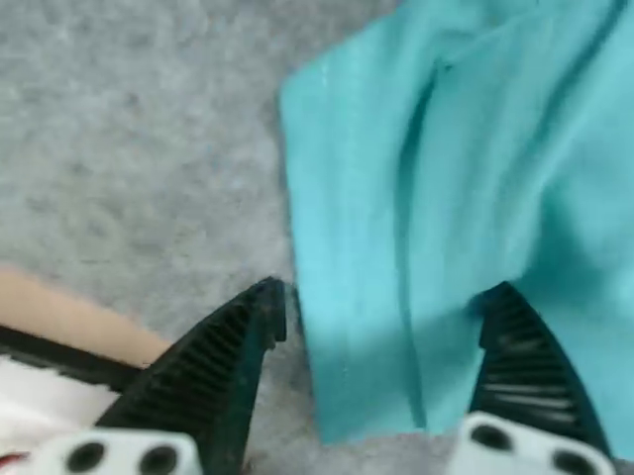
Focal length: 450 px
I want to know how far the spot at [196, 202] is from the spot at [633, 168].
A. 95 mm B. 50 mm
A.
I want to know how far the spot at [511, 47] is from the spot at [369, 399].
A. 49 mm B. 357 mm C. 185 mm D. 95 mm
D.
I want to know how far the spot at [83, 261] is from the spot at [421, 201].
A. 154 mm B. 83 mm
B.
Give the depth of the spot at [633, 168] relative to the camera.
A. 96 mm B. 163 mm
A.
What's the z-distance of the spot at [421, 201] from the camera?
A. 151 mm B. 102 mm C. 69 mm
B.
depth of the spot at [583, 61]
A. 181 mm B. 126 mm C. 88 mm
C.
